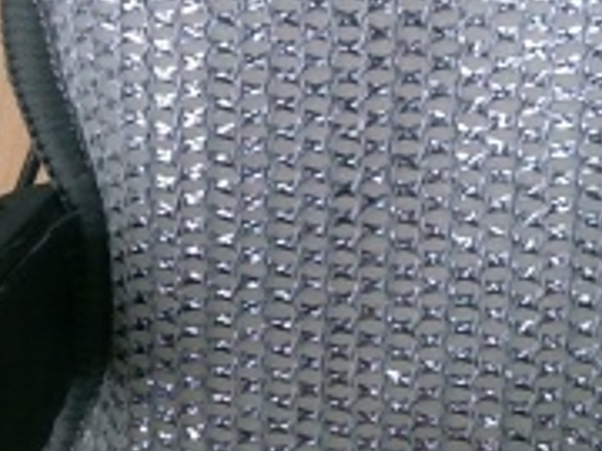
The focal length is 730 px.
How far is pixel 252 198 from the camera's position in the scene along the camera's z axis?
78 mm

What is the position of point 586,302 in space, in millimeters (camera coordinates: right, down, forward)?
(31, 8, 79)

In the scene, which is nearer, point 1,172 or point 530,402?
point 530,402

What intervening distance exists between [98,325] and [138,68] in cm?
3.0

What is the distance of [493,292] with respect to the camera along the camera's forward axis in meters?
0.079

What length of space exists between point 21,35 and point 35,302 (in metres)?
0.029

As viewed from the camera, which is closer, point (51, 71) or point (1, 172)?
point (51, 71)

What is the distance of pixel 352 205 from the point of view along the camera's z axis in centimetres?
7.8

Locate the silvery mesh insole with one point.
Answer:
[406,175]

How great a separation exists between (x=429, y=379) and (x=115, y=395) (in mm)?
36

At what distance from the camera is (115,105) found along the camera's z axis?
7.8 cm

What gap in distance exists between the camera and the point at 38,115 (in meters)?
0.081

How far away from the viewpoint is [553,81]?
2.96 inches

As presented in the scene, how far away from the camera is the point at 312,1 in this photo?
0.073 meters

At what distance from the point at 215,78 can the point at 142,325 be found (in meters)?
0.029

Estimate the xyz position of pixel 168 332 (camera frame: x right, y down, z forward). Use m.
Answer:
(-0.015, 0.012, 0.083)

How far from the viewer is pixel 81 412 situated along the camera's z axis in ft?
0.286

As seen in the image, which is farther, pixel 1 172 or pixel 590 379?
pixel 1 172
